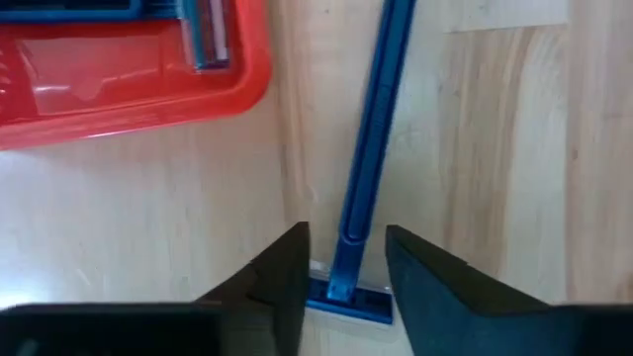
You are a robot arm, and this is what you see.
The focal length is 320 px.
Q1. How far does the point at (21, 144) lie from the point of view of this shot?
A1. Around 11.6cm

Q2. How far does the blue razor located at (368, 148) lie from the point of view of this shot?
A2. Around 10.6cm

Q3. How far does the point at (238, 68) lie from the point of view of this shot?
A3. Around 10.8cm

